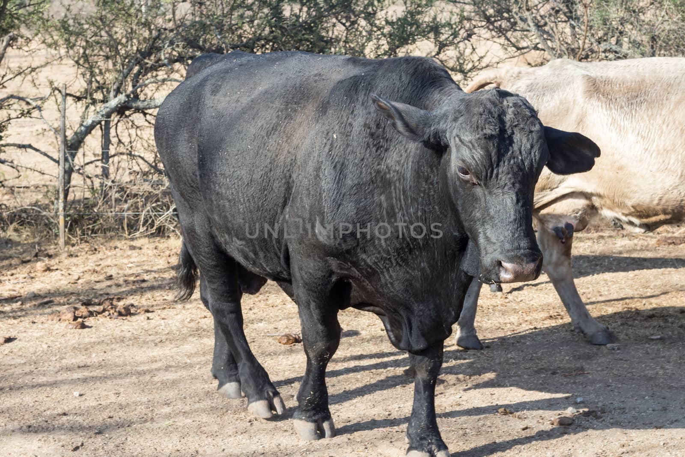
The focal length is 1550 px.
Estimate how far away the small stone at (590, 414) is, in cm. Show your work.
Edges: (580, 413), (601, 416)
Physical size ~ 11.4 cm
Apparent size = sqrt((601 - 580)**2 + (416 - 413)**2) = 21 px
Distance = focal length * physical size / apparent size = 1550 * 11.4 / 21 = 841.4 cm
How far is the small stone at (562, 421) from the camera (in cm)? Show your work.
Edges: (550, 421), (574, 421)
Physical size ~ 12.3 cm
Apparent size = 574 - 550 = 24 px
Distance = focal length * physical size / apparent size = 1550 * 12.3 / 24 = 794.4 cm
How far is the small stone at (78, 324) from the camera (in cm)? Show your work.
Edges: (67, 325), (87, 325)
Physical size ~ 15.5 cm
Apparent size = 87 - 67 = 20 px
Distance = focal length * physical size / apparent size = 1550 * 15.5 / 20 = 1201.2 cm
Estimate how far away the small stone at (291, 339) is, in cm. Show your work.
Edges: (277, 339), (301, 339)
Physical size ~ 17.3 cm
Apparent size = 301 - 277 = 24 px
Distance = focal length * physical size / apparent size = 1550 * 17.3 / 24 = 1117.3 cm
